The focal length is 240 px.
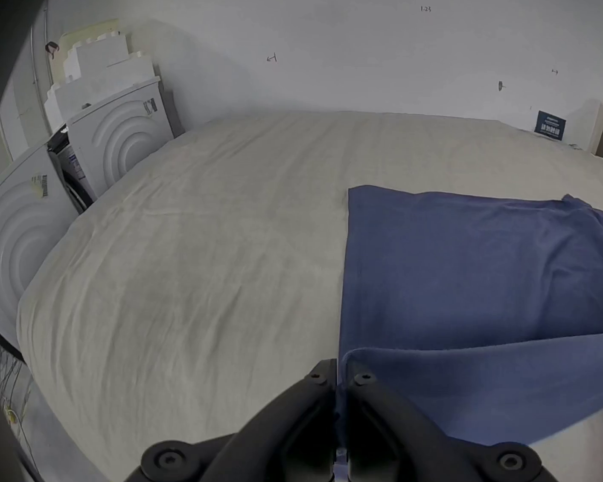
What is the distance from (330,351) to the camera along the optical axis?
0.685 feet

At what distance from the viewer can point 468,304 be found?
0.203 metres

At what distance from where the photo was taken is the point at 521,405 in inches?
4.39

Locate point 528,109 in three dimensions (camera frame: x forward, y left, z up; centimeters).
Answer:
(62.2, -94.1, 61.1)

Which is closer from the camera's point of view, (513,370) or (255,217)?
(513,370)

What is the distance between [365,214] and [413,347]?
20.3cm

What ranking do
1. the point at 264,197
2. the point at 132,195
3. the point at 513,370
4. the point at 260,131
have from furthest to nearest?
the point at 260,131
the point at 132,195
the point at 264,197
the point at 513,370

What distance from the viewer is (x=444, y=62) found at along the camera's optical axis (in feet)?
2.208

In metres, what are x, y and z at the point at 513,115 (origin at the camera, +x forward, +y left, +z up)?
(0.675, -0.877, 0.580)

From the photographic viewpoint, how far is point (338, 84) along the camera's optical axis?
0.888 metres

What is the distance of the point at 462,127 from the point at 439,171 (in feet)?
1.441

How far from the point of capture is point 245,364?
212mm

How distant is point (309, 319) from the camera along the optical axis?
0.779 ft

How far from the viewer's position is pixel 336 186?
408mm

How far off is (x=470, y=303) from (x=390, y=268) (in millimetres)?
99

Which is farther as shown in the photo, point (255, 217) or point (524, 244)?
point (255, 217)

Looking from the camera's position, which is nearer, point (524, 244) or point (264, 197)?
point (524, 244)

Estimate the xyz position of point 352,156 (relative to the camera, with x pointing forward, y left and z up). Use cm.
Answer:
(49.7, -10.6, 18.6)

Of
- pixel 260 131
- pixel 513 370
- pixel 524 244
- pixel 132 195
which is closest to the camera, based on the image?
pixel 513 370

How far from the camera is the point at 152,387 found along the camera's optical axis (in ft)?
0.663

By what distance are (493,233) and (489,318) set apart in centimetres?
14.6

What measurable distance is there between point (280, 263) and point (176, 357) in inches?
6.58

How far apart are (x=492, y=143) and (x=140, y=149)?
1.395m
